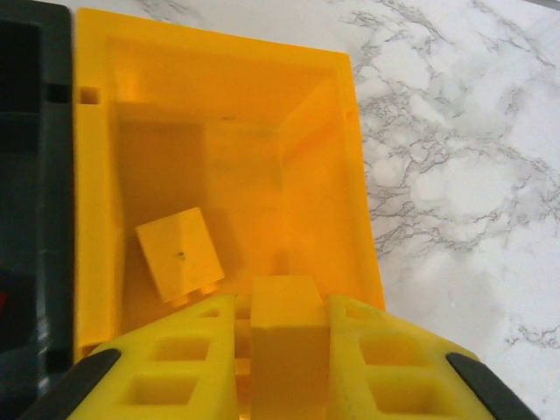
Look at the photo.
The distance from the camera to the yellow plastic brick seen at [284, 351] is 7 cm.
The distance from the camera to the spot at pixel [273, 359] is 7 cm.
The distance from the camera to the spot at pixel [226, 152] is 22 cm.
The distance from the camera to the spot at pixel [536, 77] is 36 cm.
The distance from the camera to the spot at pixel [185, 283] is 17 cm.
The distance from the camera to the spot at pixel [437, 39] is 31 cm.
